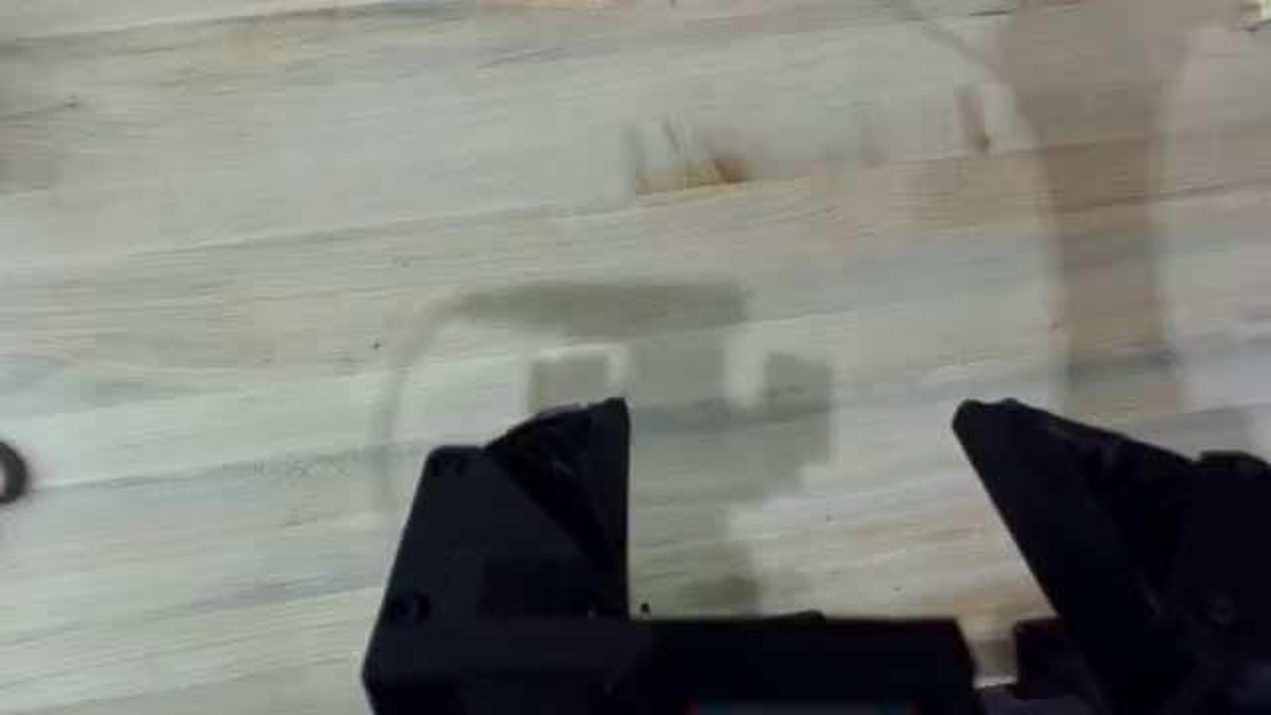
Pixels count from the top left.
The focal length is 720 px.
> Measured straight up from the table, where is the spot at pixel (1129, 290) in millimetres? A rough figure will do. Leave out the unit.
0
